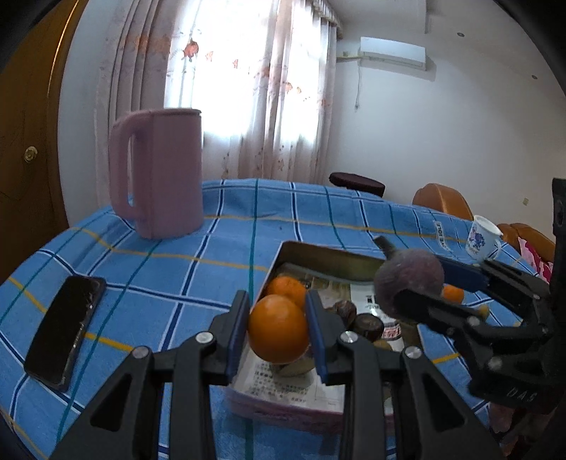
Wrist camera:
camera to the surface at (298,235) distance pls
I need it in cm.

Depth: 38.7 cm.

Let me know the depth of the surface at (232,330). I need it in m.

0.083 m.

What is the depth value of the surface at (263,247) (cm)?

Somewhere near 33.3 cm.

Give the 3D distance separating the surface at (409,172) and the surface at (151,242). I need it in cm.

About 263.2 cm.

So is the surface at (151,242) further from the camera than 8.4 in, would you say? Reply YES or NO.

YES

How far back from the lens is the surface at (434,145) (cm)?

180.8 cm from the camera.

